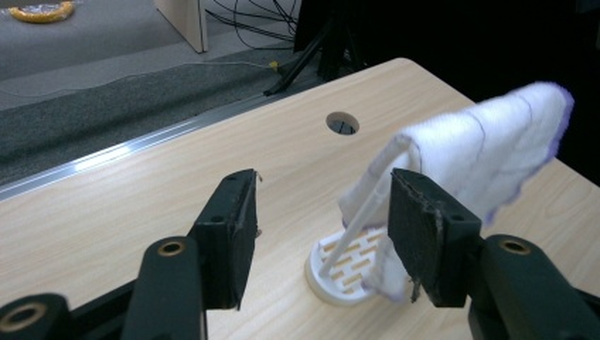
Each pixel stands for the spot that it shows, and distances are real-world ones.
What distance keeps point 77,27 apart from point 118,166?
5.410ft

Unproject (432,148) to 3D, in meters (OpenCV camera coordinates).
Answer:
(0.069, -0.012, 0.159)

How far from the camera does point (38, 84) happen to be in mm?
1235

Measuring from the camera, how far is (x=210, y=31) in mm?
1686

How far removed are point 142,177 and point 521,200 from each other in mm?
468

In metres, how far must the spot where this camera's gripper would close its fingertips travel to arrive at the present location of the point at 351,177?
0.273

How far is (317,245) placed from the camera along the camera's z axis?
0.968ft

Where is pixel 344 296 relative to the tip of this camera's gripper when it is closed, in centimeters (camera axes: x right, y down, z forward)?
(2.9, 10.1, 15.0)

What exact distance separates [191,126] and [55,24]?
98.7 centimetres

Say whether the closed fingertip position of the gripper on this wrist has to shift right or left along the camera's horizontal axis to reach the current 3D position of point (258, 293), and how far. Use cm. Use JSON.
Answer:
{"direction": "left", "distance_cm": 4.7}

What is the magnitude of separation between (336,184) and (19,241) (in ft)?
1.031

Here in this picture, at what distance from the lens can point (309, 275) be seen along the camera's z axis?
286 mm

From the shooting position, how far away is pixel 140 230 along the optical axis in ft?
0.977

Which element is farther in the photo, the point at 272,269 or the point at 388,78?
the point at 388,78

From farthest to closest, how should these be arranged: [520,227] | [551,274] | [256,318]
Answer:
[520,227] → [256,318] → [551,274]

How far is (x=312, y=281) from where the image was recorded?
28.1 cm

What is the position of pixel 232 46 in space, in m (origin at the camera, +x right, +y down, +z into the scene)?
(-0.357, -0.660, 1.629)

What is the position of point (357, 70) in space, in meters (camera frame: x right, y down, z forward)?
(0.265, -0.462, 1.416)

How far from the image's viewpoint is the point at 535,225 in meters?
0.376

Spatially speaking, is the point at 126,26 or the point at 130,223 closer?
the point at 130,223

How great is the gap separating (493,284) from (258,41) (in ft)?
5.944

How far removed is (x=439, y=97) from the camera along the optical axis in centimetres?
52.3

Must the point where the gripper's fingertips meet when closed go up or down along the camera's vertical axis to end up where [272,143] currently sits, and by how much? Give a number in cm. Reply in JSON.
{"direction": "up", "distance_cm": 4.1}

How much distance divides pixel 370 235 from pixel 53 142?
1224 millimetres

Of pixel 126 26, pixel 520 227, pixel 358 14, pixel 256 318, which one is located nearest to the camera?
pixel 256 318

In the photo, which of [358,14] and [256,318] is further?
[358,14]

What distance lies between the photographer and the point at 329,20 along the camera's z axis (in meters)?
1.328
